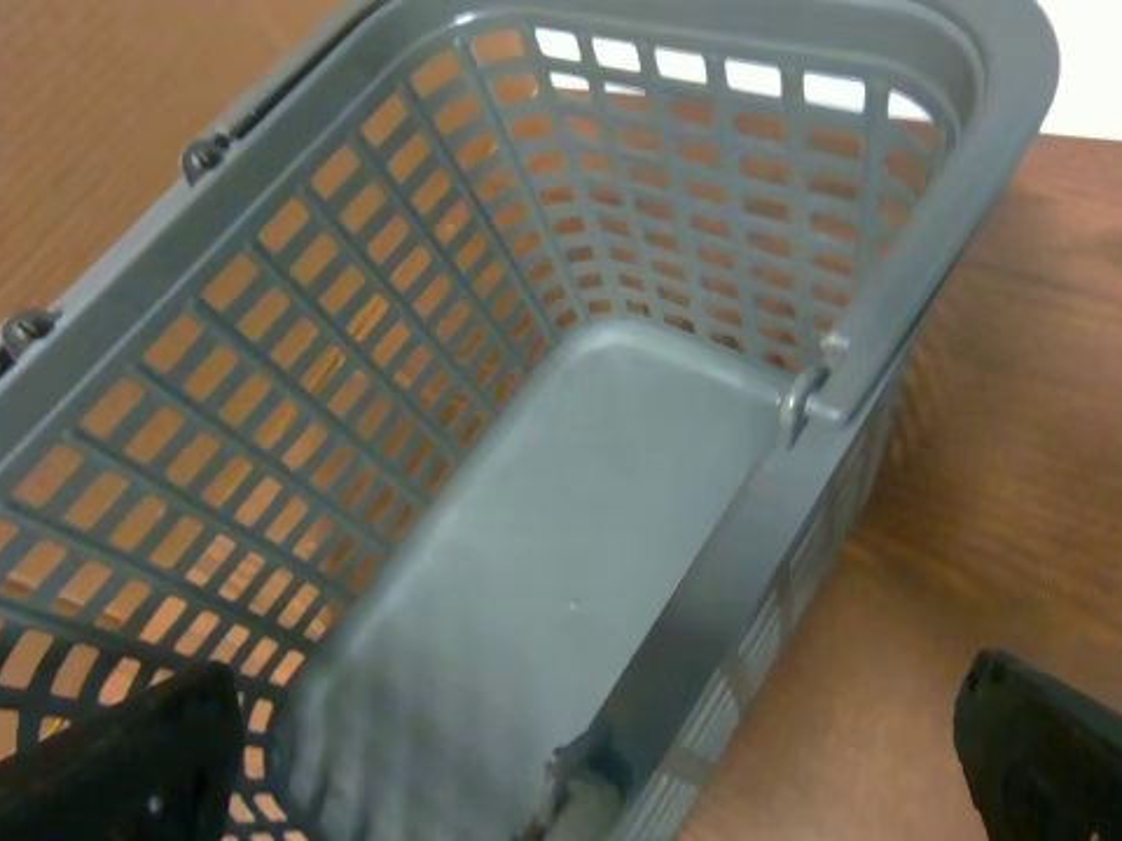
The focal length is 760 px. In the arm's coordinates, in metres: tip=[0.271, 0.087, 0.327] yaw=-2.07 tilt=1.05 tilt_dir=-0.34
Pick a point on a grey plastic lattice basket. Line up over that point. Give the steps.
Grey plastic lattice basket: pixel (426, 442)
Going straight down, the gripper lands at: (679, 767)
Gap right in the image ≈ -0.176 m
Gap up in the image ≈ 0.212 m
Image right, in the arm's axes = (cos(yaw), sin(yaw)) = (cos(-2.07), sin(-2.07)) = (-0.479, -0.878)
Image up, in the arm's axes = (-sin(yaw), cos(yaw)) = (0.878, -0.479)
Move = gap right · image right + gap up · image up = -0.176 · (-0.479, -0.878) + 0.212 · (0.878, -0.479) = (0.270, 0.053) m
Goal = tip + move = (0.271, 0.087) + (0.270, 0.053) = (0.541, 0.140) m
Length of the move = √(0.270² + 0.053²) = 0.275 m
Lined up already (within 0.02 m)? 0.275 ≥ 0.02, so no
